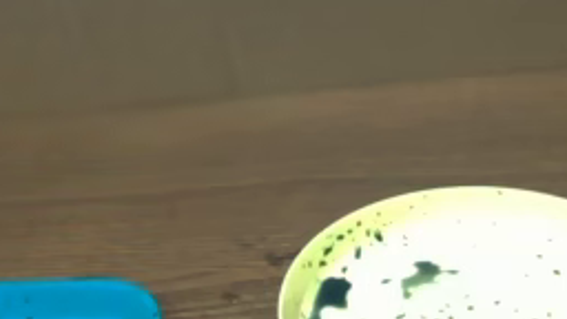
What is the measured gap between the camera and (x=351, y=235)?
0.395m

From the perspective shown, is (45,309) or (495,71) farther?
(495,71)

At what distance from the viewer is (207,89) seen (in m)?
0.645

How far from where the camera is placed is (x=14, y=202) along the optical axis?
54.7 cm

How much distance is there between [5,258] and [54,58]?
239mm

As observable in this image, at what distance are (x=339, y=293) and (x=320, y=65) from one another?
285 mm

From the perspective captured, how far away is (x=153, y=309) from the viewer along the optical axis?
38.1 cm

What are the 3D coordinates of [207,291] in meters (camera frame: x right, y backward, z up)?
(-0.044, -0.416, -0.075)

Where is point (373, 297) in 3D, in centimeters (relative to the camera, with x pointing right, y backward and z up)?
(4.6, -36.9, -7.0)

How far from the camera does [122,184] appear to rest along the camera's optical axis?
1.782 feet

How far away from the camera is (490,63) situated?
587 mm

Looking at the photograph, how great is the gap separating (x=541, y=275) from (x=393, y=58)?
27.8 cm

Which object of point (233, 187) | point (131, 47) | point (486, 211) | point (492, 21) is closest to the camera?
point (486, 211)

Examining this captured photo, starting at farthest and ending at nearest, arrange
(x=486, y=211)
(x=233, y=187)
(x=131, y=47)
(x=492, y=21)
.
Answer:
(x=131, y=47)
(x=492, y=21)
(x=233, y=187)
(x=486, y=211)

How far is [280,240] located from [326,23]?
22.4 cm

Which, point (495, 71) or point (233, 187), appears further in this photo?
point (495, 71)

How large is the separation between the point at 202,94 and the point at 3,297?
0.924ft

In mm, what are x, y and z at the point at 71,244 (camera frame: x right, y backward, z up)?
(-140, -483, -56)

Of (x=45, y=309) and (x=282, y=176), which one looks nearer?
(x=45, y=309)

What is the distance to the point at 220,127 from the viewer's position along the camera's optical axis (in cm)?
60.2

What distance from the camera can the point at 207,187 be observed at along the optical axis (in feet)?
1.703

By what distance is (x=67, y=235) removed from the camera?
0.492m

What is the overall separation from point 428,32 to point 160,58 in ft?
0.772
